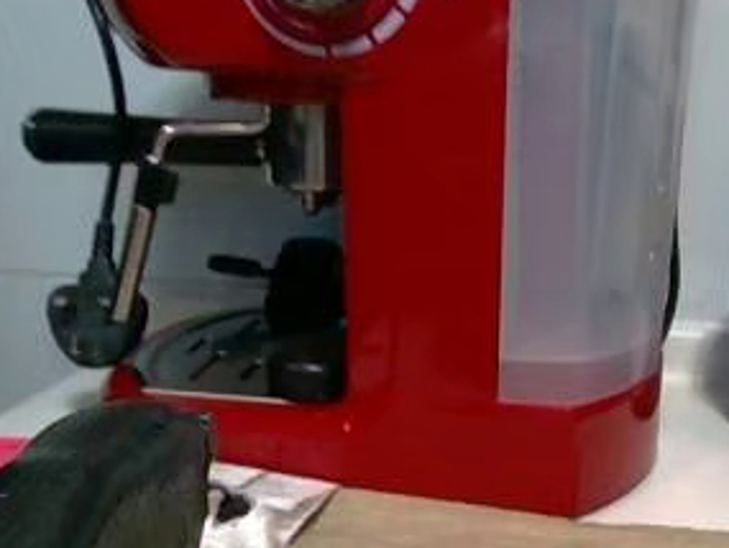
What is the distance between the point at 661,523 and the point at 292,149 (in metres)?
0.246

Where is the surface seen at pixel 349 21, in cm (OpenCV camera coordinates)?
(-0.5, -9.8, 41.5)

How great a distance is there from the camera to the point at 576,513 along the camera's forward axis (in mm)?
435

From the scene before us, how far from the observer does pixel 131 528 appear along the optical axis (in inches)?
3.07

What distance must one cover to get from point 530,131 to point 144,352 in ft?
0.787

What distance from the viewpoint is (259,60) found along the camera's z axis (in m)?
0.432

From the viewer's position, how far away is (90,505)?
0.074 metres

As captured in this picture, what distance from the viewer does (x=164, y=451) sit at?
3.44 inches

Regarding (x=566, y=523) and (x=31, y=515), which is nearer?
(x=31, y=515)

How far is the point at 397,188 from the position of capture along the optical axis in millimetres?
427

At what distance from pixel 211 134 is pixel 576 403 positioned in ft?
0.664

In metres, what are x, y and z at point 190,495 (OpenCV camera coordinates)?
(-0.016, 0.020, 0.095)

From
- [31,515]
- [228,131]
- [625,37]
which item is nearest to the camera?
[31,515]

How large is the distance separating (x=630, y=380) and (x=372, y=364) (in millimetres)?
115

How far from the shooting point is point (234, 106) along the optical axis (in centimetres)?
65.6

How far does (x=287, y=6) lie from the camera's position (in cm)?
41.9

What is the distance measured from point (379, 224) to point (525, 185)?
6.3 cm

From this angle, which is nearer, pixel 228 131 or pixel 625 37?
pixel 625 37

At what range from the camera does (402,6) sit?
0.410 meters

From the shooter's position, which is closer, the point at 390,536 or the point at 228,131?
the point at 390,536

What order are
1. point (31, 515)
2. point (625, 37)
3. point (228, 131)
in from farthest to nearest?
point (228, 131) > point (625, 37) > point (31, 515)

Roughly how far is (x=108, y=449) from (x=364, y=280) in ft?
1.176

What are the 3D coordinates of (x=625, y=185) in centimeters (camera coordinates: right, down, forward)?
(10.9, -3.7, 42.6)
